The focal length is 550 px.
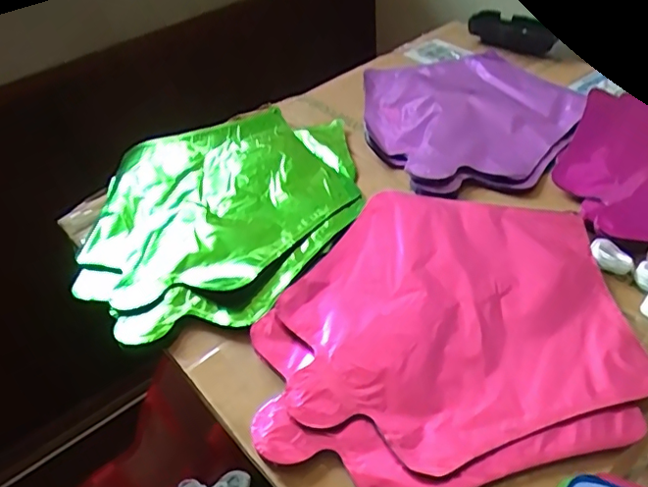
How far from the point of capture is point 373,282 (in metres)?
0.410

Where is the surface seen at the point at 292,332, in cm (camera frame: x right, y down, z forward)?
(-2.2, 6.1, 38.0)

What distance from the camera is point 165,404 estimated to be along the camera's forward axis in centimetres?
72.4

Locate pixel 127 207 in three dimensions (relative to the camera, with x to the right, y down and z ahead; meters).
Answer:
(-0.184, -0.034, 0.518)

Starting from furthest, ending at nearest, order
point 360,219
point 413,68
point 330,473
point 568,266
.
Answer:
1. point 413,68
2. point 360,219
3. point 568,266
4. point 330,473

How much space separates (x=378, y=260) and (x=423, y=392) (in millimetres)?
117

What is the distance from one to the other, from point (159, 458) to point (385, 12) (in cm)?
84.8

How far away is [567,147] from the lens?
1.731 feet

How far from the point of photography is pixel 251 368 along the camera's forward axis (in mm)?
376

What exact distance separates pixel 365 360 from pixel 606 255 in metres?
0.206

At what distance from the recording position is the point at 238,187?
521mm

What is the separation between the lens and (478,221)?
453 millimetres

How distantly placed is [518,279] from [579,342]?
0.064m

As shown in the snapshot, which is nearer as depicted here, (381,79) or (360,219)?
(360,219)

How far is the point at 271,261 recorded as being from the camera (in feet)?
1.442

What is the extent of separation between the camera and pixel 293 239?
18.02 inches

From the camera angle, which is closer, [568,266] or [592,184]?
[568,266]

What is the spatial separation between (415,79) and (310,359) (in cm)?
41.3

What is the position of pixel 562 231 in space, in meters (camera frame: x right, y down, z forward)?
(0.189, -0.010, 0.437)

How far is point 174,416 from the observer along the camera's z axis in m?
0.726

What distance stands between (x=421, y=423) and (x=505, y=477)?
2.11 inches

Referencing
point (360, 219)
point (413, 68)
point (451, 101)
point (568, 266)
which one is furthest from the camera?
point (413, 68)

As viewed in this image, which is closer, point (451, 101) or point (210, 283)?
point (210, 283)
